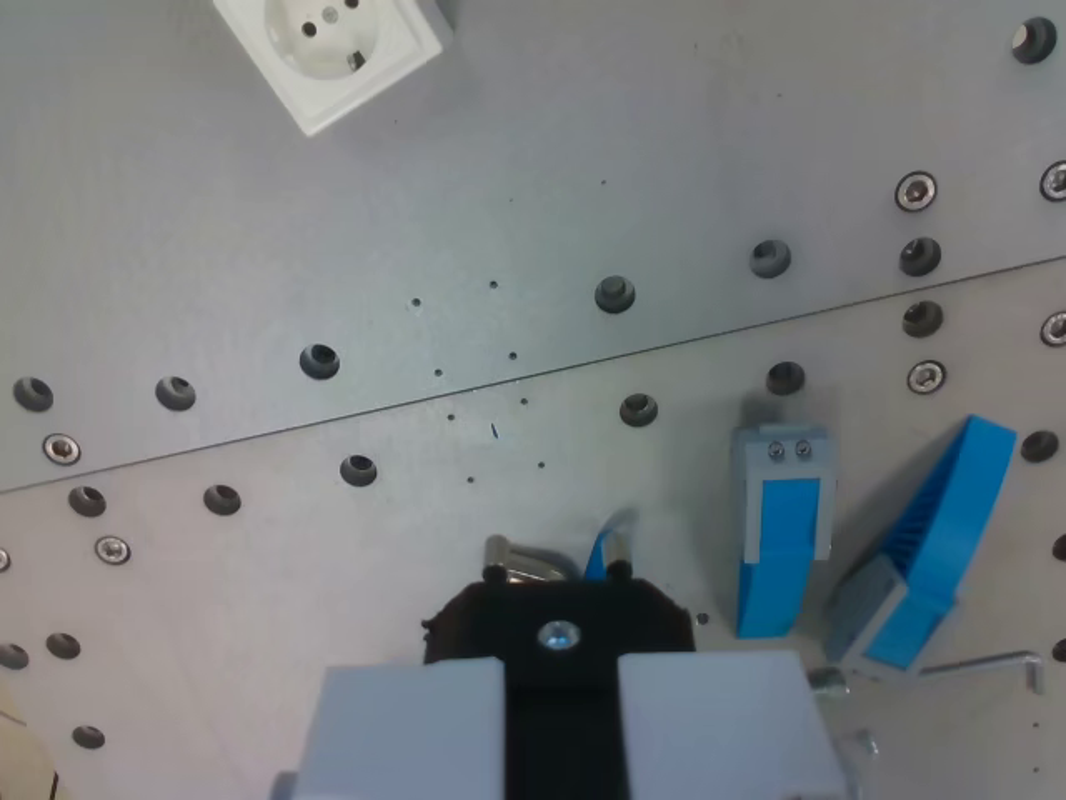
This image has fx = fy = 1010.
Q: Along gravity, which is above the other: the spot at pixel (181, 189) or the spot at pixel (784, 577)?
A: spot at pixel (784, 577)
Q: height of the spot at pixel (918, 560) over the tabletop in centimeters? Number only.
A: 3.2
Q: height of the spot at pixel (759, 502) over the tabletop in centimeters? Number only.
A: 4.2
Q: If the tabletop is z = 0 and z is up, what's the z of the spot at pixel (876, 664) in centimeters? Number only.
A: 3.8
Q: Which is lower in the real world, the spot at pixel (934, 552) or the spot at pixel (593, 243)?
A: spot at pixel (593, 243)
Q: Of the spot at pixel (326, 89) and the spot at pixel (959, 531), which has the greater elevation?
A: spot at pixel (326, 89)
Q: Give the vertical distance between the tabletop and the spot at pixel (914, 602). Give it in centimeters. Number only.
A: 3.9
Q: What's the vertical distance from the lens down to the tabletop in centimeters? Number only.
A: 43.3
